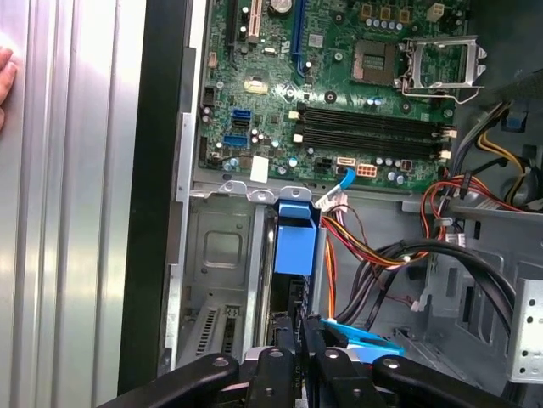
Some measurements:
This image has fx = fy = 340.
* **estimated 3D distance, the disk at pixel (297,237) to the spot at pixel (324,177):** 153 millimetres
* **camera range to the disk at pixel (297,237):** 185 millimetres
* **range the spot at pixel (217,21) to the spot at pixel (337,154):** 167 millimetres
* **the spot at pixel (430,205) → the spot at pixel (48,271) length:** 387 millimetres
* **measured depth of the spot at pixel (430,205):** 336 millimetres
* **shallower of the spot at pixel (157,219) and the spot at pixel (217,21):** The spot at pixel (157,219)
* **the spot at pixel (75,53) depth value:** 322 millimetres
